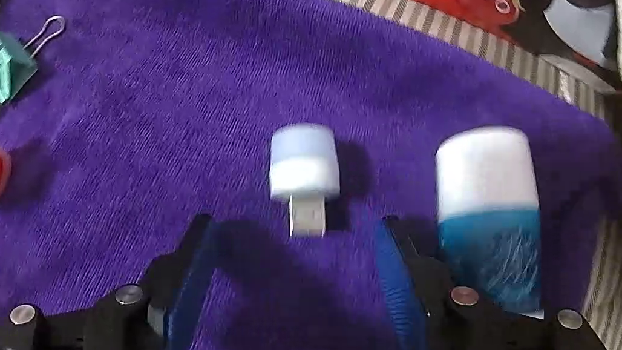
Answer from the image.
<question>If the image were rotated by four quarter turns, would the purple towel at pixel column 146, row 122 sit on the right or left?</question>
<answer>Left.</answer>
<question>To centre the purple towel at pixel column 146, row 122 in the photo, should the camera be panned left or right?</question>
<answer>Left.</answer>
